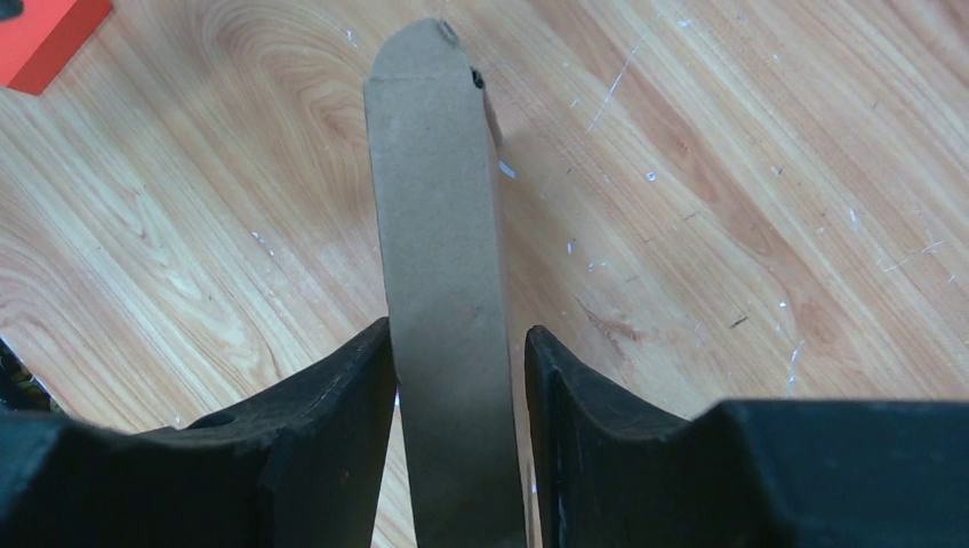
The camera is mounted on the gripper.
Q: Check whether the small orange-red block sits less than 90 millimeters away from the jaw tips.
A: no
